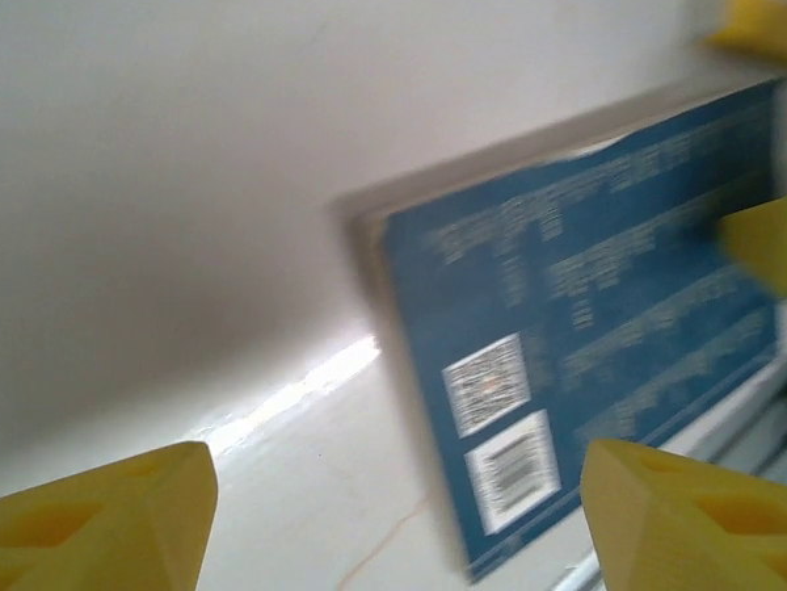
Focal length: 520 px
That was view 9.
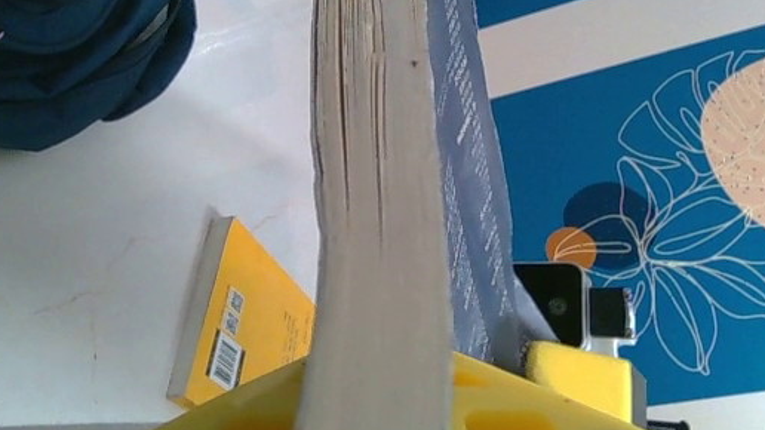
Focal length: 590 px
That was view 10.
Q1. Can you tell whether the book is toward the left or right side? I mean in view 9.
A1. right

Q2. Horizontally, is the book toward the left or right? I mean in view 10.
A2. left

